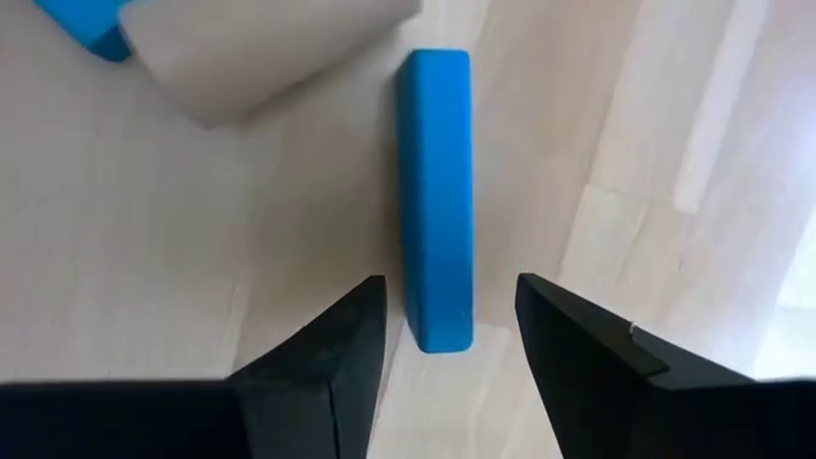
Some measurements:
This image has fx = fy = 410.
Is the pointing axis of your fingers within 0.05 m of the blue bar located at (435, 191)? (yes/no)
yes

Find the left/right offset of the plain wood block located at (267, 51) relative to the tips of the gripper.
0.040 m to the left to line up with the plain wood block located at (267, 51).

